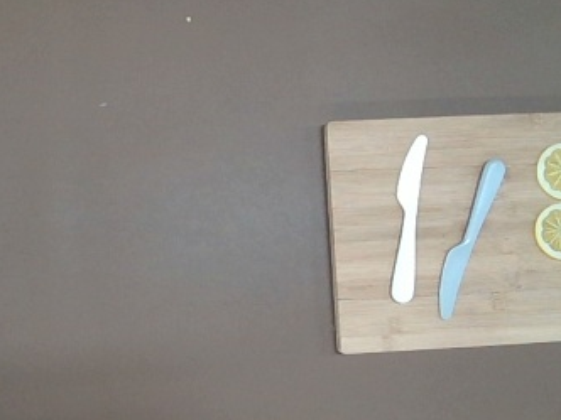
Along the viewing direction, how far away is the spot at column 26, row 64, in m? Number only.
0.656
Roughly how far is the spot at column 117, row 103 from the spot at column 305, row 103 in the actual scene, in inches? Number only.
7.7
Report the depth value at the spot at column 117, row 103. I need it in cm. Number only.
66.7
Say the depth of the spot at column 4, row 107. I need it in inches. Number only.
25.6
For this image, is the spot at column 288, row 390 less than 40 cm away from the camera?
No.
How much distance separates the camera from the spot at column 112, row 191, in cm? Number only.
65.8
